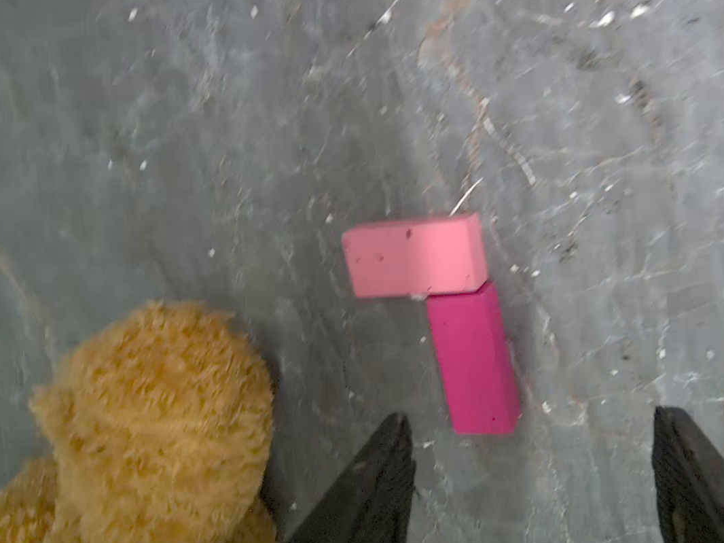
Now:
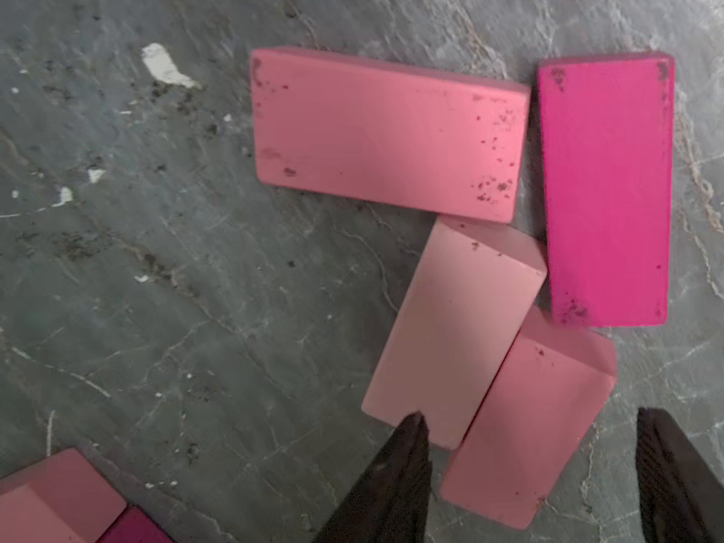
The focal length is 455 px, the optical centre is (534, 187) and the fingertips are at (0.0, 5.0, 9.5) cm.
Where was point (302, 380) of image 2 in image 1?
[700, 222]
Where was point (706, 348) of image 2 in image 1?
out of view
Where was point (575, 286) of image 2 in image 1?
out of view
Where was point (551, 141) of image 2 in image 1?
out of view
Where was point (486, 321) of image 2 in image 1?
out of view
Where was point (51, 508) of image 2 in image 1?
[469, 247]
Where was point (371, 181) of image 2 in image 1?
out of view
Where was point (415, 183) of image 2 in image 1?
out of view
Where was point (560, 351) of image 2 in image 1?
out of view
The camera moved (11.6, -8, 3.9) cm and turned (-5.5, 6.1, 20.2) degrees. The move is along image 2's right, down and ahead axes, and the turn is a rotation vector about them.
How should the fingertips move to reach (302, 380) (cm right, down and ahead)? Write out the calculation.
In image 1: (700, 222)
Lens distortion: small
Without the rotation = (700, 222) rotated by (5.5, -6.1, -20.2) degrees = (643, 129)
Disparity in x = 643 − 302 = 341 px
Pixels from centre = 643 − 534 = 109 px
Depth = (focal length × move right − pixels from centre × move ahead) / disparity = (455 × 11.6 − 109 × 3.9) / 341 = (5278 − 425.1) / 341 = 4852.9 / 341 = 14.2 cm
Right of the camera ≈ -7.2 cm
Down from the camera ≈ 5.7 cm
From the fingertips = (right, down, depth) − fingertips = (-7.2, 5.7, 14.2) − (0.0, 5.0, 9.5) = (-7.2, 0.7, 4.7) cm
Between the fingers? no
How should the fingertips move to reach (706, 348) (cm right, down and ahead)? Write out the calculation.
In image 1: out of view, so can't triangulate
Estimated depth ≈ 13.1 cm
Right of the camera ≈ 5.0 cm
Down from the camera ≈ 4.4 cm
From the fingertips = (right, down, depth) − fingertips = (5.0, 4.4, 13.1) − (0.0, 5.0, 9.5) = (5.0, -0.6, 3.6) cm
Between the fingers? no
